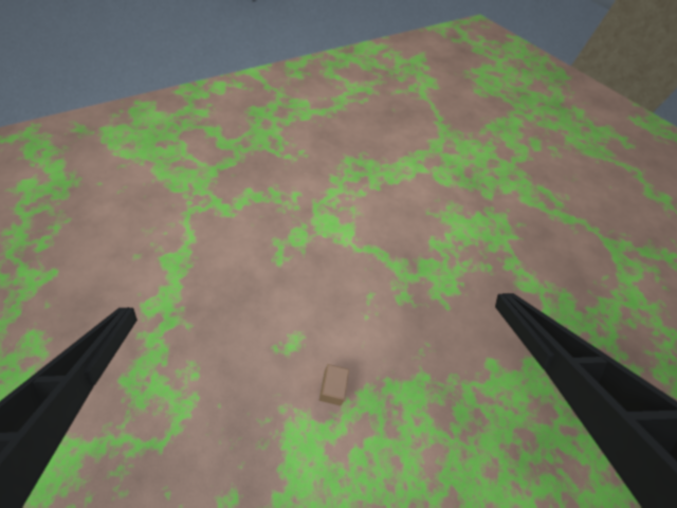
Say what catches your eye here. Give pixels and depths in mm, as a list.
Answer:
- block [334, 384]: 303 mm

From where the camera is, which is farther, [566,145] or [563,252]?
[566,145]

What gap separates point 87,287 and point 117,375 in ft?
0.313

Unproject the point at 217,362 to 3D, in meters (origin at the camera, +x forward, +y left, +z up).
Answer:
(0.316, 0.106, -0.094)

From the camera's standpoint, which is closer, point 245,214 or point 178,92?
point 245,214

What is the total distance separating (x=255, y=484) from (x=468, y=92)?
2.102ft

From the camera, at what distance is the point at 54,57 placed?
1992 millimetres

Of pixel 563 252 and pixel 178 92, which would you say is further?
pixel 178 92

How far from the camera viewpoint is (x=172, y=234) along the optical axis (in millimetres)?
384

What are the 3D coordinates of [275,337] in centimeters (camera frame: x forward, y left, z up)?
(33.9, 5.9, -7.6)

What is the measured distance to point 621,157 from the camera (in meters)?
0.603

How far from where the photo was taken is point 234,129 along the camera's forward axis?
498mm

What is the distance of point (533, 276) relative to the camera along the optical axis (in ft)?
1.425

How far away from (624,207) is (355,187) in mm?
362

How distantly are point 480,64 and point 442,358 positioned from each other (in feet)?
1.953

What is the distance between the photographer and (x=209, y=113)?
1.672 feet

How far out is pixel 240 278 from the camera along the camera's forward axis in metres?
0.368

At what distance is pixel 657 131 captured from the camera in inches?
26.14
